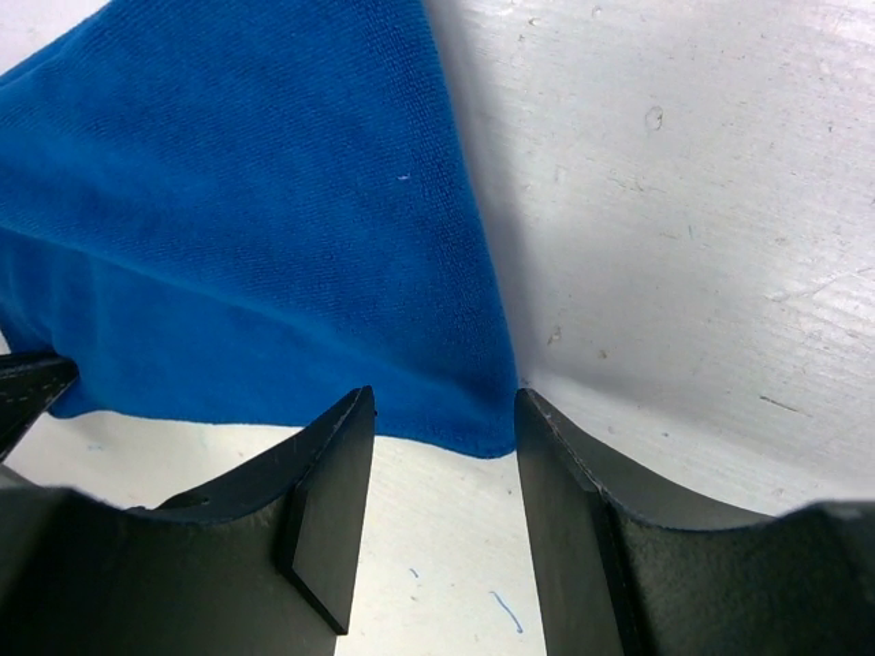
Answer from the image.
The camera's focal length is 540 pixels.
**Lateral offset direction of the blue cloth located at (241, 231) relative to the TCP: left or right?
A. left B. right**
A

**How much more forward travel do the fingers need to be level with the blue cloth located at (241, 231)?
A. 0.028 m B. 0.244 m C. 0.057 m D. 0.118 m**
C

